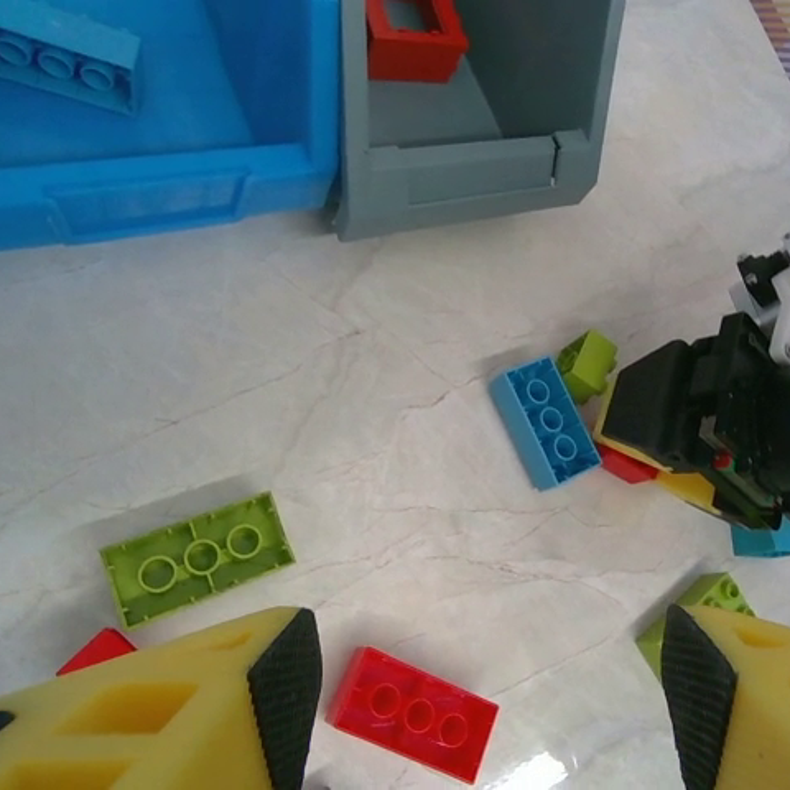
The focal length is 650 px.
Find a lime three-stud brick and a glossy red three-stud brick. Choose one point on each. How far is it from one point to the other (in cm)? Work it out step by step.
Lime three-stud brick: at (196, 555), depth ≈ 24.8 cm
Glossy red three-stud brick: at (415, 713), depth ≈ 26.1 cm
Gap across the image ≈ 10.7 cm
Depth gap = 26.1 - 24.8 = 1.3 cm
Total distance = √(gap across the image² + depth gap²) = √(10.7² + 1.3²) = 10.8 cm
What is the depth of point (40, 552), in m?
0.242
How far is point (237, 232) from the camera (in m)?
0.316
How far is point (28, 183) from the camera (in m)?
0.229
